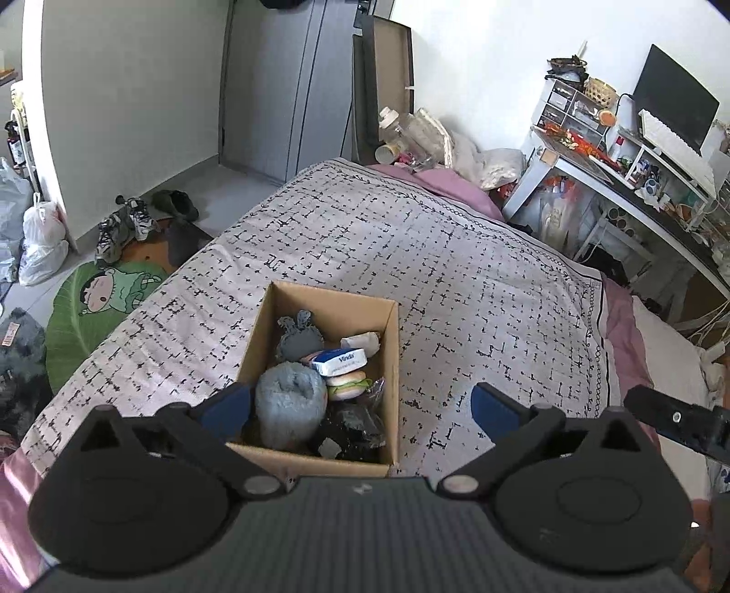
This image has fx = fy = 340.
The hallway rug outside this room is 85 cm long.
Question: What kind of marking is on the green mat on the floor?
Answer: It has a cartoon character on it.

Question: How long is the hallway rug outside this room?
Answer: The hallway rug is 85 cm long.

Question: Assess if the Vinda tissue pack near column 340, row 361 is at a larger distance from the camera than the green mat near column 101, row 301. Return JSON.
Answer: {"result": false}

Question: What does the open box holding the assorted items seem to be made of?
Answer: Cardboard

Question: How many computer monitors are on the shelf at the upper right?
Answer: There is one monitor.

